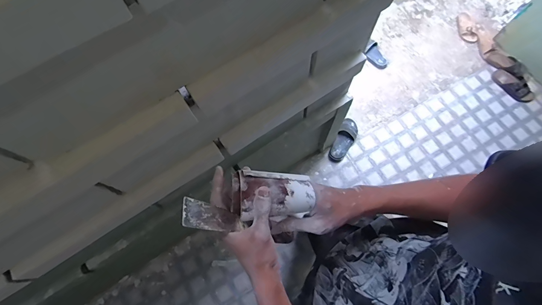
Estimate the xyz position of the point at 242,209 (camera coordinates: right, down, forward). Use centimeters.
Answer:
(-3.7, 7.4, 36.6)

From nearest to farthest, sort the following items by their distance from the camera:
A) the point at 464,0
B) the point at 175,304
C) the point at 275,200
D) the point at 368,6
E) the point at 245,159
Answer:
the point at 275,200
the point at 368,6
the point at 245,159
the point at 175,304
the point at 464,0

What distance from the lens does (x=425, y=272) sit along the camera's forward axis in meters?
0.299

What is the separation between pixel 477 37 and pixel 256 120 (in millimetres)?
1873

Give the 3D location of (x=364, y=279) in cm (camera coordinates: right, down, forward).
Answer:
(13.5, 18.2, 40.9)

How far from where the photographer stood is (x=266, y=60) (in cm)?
71.8

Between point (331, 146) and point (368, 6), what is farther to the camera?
point (331, 146)

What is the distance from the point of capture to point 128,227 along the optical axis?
3.286ft

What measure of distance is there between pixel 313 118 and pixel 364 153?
64.4 cm

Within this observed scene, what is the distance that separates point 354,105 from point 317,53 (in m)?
1.084

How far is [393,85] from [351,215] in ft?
5.379

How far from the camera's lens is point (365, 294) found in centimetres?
36.9

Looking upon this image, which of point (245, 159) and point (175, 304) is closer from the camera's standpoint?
point (245, 159)

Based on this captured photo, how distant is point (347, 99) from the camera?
1.148 meters

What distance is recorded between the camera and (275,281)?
37.3cm

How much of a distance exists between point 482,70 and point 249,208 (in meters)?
2.063

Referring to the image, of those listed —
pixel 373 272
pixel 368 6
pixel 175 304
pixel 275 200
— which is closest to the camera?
pixel 275 200

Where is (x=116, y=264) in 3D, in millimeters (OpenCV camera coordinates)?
(-790, 574, 1449)

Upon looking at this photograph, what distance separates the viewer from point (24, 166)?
48.9 centimetres

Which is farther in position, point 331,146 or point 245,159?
point 331,146

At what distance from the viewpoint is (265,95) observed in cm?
78.7

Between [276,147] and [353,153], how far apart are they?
686 millimetres

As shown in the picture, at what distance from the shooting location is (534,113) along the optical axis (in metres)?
1.649
